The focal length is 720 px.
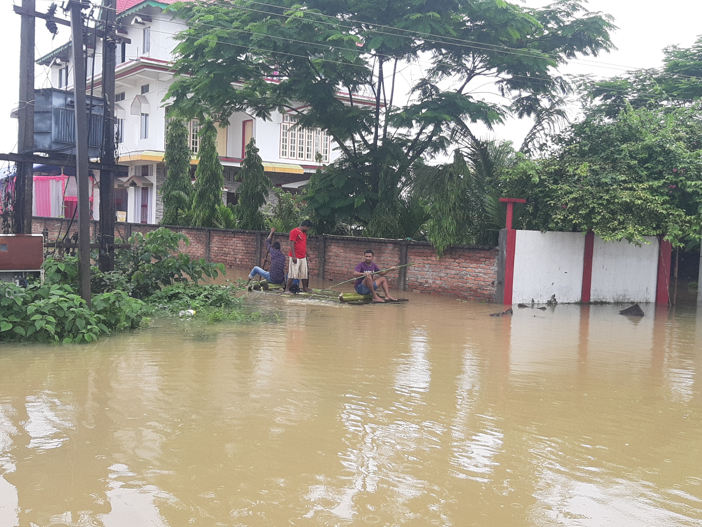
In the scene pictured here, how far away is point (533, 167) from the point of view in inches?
601

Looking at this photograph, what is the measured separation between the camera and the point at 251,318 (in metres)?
12.1

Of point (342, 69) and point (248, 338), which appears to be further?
point (342, 69)

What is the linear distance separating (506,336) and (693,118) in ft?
32.1

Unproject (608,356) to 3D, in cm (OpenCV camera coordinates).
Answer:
(343, 124, 949)

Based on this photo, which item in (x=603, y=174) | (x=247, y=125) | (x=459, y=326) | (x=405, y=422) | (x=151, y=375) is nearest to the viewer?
(x=405, y=422)

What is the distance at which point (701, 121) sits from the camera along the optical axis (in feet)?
55.9

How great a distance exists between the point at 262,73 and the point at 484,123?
568 cm

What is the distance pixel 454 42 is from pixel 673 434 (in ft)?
43.2

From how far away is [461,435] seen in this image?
5.69 metres

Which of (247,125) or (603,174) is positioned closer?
(603,174)

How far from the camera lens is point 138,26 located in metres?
30.9

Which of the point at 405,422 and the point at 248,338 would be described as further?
the point at 248,338

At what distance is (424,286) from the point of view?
17242 mm

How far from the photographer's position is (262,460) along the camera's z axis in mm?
4994

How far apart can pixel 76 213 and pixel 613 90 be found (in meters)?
16.1

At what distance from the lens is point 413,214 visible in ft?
59.8

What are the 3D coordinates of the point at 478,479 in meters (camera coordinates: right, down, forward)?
(0.84, 1.43, 4.73)

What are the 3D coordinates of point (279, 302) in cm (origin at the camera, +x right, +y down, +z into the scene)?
(-146, 79, 1462)

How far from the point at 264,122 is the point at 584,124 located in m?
19.2

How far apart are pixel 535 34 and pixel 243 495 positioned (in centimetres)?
1621

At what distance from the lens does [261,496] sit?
14.3ft

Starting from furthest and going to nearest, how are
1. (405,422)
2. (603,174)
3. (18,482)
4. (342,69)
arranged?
(342,69) > (603,174) > (405,422) > (18,482)
